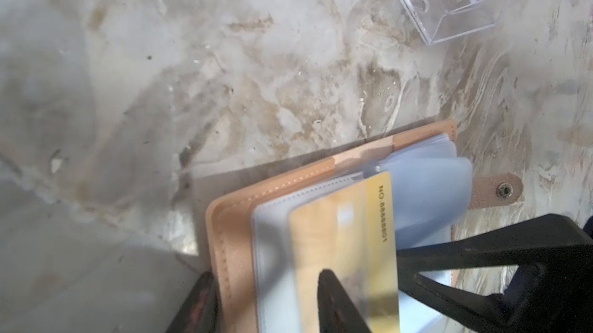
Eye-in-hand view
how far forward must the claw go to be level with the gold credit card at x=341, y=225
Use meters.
approx. 0.024 m
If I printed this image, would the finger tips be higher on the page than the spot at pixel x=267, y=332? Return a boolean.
true
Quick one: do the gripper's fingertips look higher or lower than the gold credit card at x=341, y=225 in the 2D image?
lower
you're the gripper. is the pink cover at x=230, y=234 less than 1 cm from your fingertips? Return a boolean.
false
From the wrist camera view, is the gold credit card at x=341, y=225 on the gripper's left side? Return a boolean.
false
